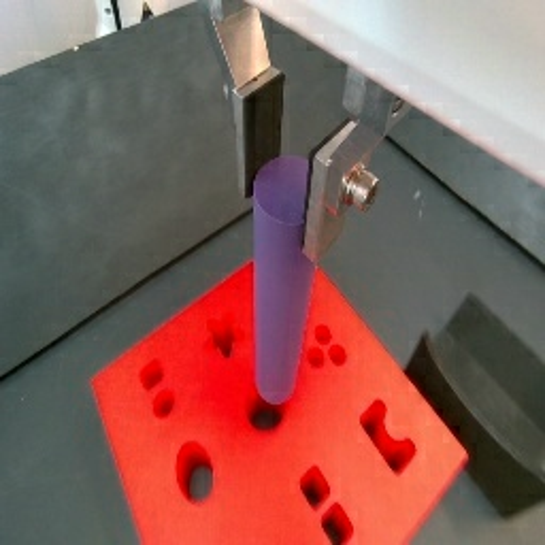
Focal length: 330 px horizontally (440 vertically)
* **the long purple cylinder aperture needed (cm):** 3
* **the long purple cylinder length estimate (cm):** 15
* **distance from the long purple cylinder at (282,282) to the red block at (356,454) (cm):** 16
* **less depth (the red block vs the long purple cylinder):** long purple cylinder
